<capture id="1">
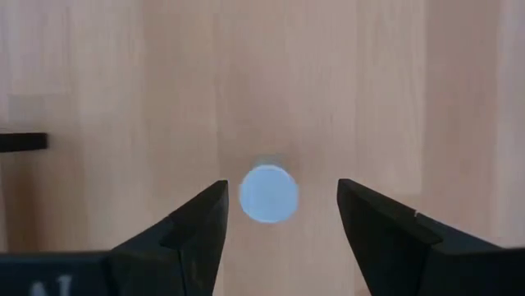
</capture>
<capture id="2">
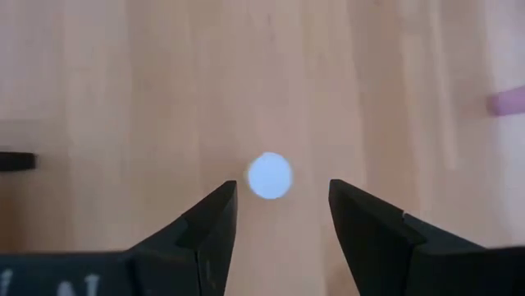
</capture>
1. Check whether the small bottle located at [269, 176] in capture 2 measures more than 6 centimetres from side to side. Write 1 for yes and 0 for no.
0
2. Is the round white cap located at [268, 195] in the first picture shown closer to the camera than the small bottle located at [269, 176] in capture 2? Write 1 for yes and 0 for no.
1
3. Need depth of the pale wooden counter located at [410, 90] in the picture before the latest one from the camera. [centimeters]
17.6
